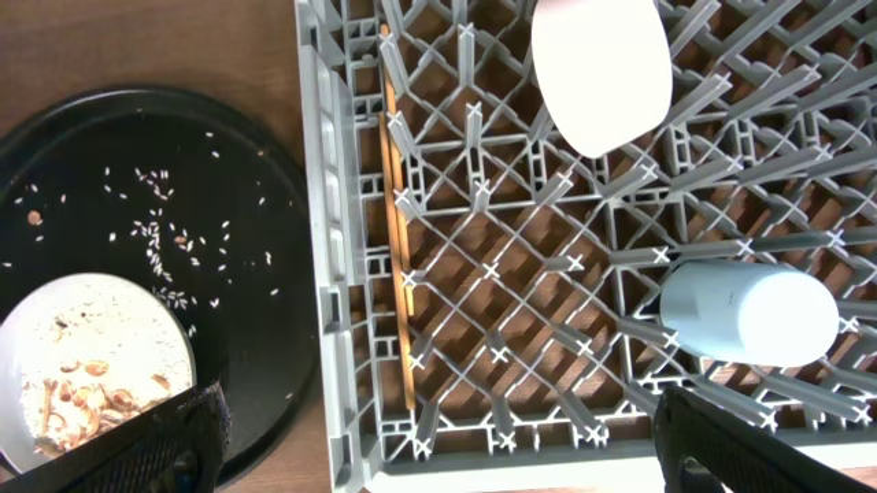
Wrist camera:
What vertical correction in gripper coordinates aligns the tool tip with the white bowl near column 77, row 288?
Go 4.9 inches down.
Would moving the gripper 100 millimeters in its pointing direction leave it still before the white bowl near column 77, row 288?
yep
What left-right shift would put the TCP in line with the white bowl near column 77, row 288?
My estimate is 12.4 inches to the left.
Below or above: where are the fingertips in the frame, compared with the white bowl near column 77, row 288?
In the frame, the fingertips are below the white bowl near column 77, row 288.
